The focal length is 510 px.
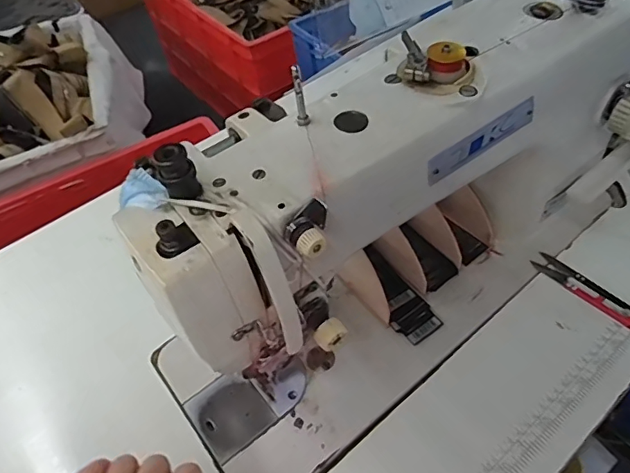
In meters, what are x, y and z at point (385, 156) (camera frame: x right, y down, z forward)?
(0.043, -0.050, 0.312)

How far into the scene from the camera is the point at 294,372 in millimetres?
448

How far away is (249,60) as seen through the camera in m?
1.51

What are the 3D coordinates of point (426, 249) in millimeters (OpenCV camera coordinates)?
(113, 13, 511)

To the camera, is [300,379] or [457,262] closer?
[300,379]

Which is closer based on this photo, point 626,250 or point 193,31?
point 626,250

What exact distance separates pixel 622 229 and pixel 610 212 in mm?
24

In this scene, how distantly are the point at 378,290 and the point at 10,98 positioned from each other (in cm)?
113.4

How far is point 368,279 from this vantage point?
458 millimetres

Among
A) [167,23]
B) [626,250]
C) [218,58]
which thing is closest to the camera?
[626,250]

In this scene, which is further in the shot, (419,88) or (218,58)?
(218,58)

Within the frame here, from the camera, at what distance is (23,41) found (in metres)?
1.32

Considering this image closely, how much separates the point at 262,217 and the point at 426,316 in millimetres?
247

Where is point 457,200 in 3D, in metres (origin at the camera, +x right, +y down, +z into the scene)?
(0.146, -0.037, 0.514)

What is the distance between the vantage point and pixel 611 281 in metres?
0.47

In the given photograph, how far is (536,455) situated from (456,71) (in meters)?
0.29

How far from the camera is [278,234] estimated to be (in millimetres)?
276

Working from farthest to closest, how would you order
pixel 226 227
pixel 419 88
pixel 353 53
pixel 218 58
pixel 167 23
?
pixel 167 23 → pixel 218 58 → pixel 353 53 → pixel 419 88 → pixel 226 227

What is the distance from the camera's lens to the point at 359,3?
670 millimetres

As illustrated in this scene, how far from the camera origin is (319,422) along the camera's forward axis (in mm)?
421

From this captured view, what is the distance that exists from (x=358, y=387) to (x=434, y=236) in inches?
6.48

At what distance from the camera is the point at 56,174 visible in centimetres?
110.8

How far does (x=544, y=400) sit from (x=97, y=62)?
1.34m
